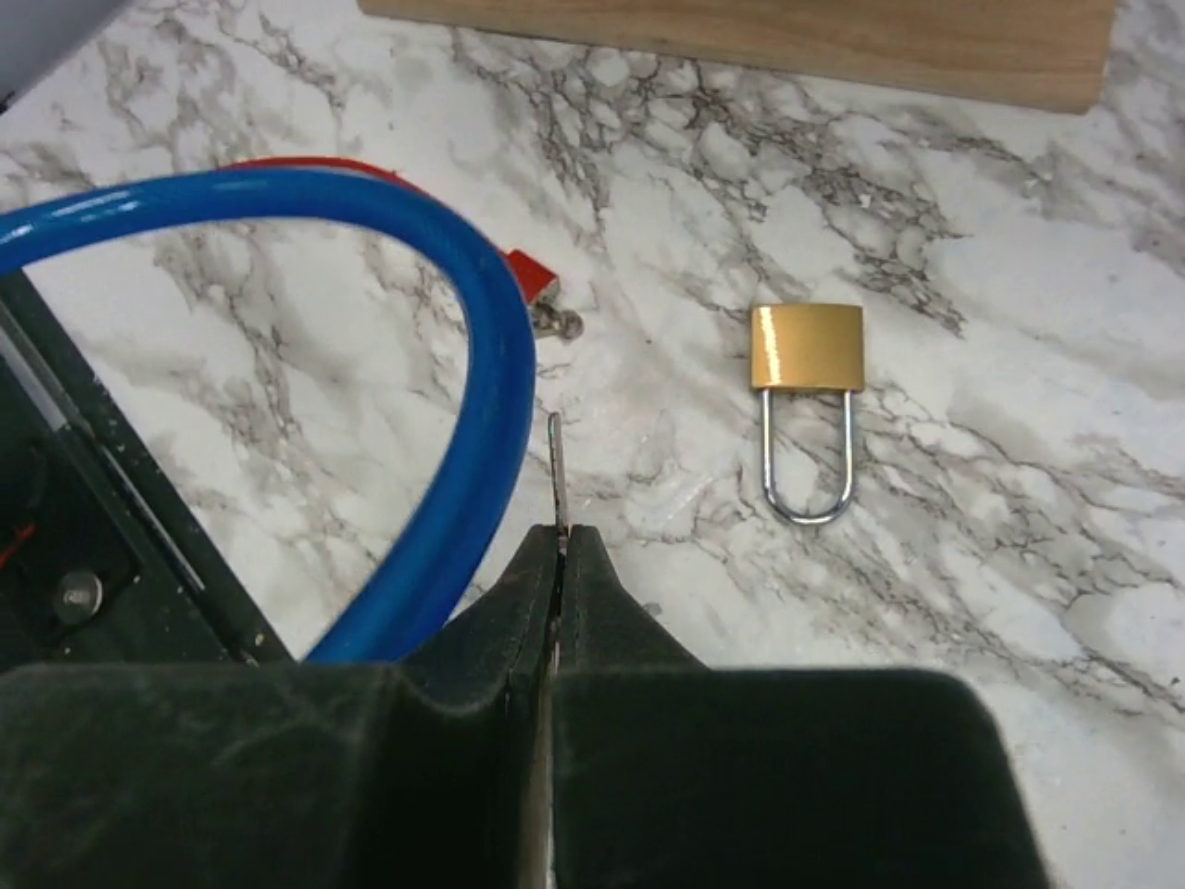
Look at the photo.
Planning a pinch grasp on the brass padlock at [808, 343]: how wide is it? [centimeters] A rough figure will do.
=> approximately 5 cm
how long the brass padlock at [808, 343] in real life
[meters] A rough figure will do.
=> approximately 0.11 m
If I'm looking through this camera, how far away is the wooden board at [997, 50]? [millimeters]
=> approximately 394 mm
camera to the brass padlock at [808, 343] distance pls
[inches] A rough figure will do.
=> approximately 15 in
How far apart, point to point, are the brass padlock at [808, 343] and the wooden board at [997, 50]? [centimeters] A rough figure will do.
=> approximately 20 cm
